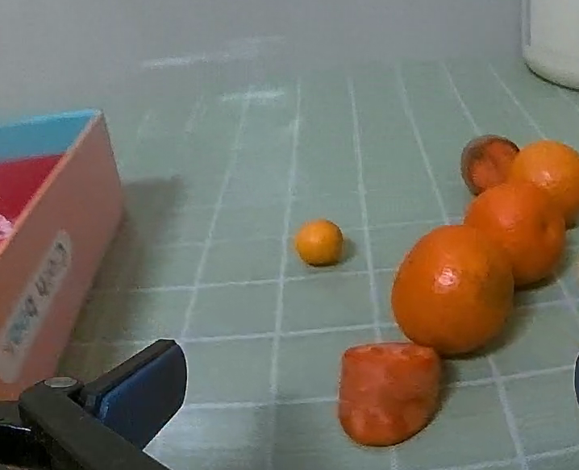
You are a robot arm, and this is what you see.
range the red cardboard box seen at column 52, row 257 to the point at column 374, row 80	298 mm
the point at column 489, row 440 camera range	167 mm
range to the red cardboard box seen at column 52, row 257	227 mm
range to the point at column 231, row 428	188 mm
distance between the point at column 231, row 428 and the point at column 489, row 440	81 mm
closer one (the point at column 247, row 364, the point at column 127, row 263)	the point at column 247, row 364
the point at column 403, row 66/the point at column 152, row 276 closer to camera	the point at column 152, row 276
